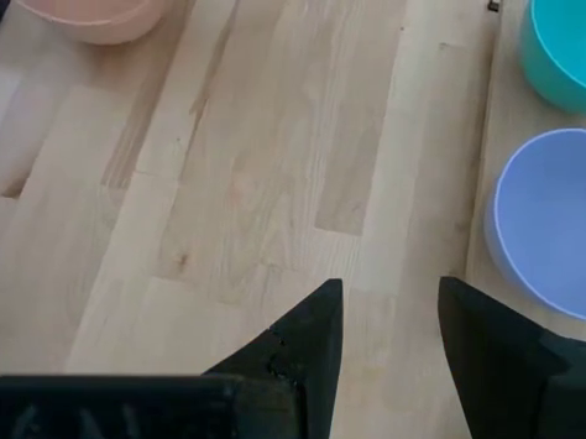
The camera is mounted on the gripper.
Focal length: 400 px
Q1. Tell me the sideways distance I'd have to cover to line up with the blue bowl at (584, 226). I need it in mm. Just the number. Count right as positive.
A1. 196

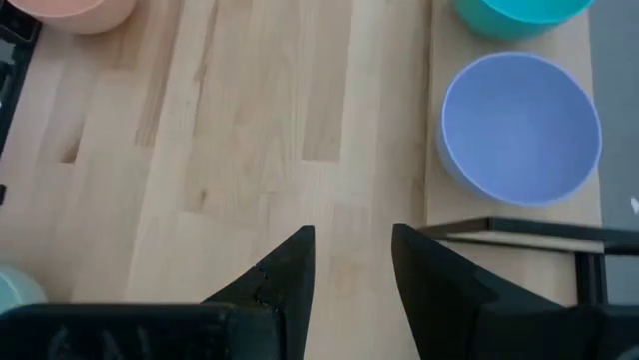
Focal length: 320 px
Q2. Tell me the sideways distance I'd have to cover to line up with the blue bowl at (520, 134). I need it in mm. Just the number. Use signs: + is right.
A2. 205

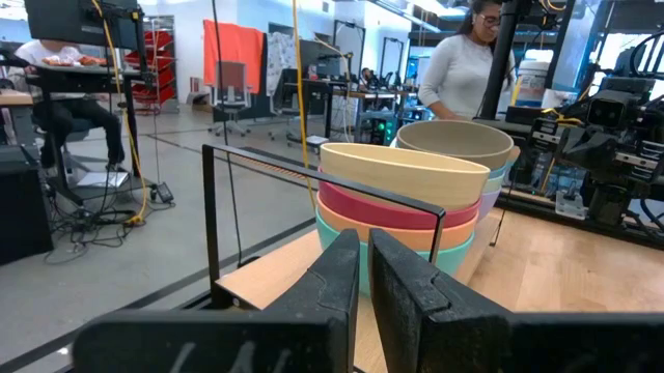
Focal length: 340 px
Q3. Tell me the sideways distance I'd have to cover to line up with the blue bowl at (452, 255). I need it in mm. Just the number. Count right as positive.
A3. 89

